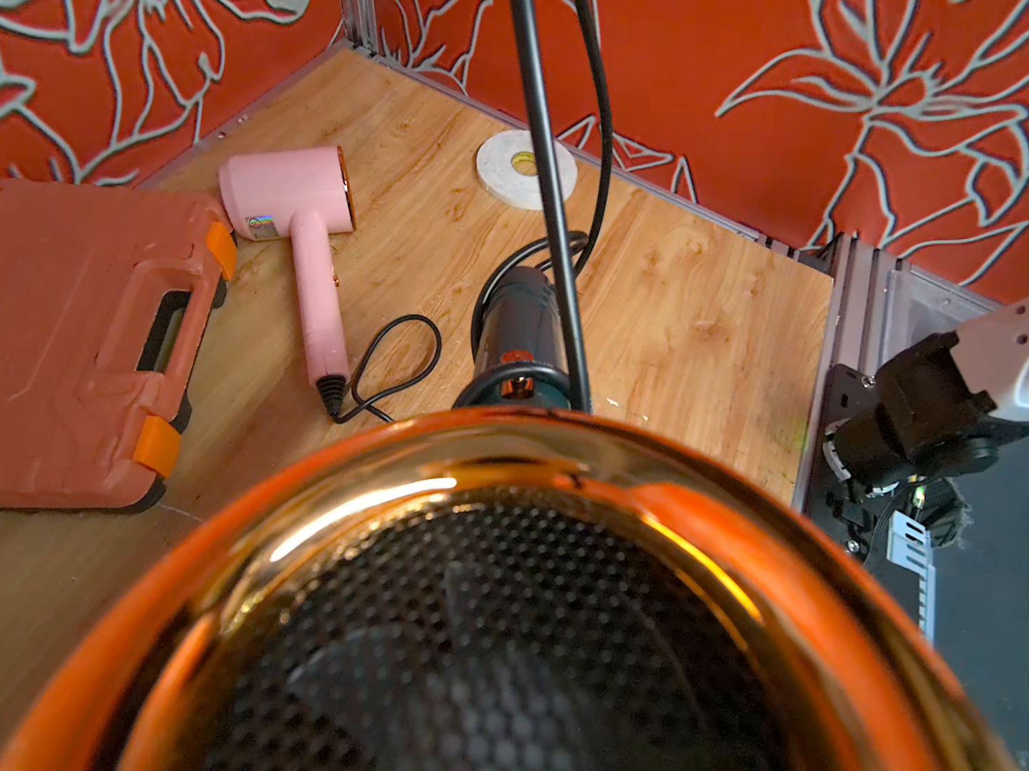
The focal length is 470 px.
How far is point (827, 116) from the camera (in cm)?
52.8
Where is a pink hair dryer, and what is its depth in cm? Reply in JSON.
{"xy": [283, 192], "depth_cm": 42.8}
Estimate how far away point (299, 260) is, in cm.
43.4
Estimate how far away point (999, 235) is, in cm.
53.4
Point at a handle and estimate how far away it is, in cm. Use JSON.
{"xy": [320, 310], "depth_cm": 41.4}
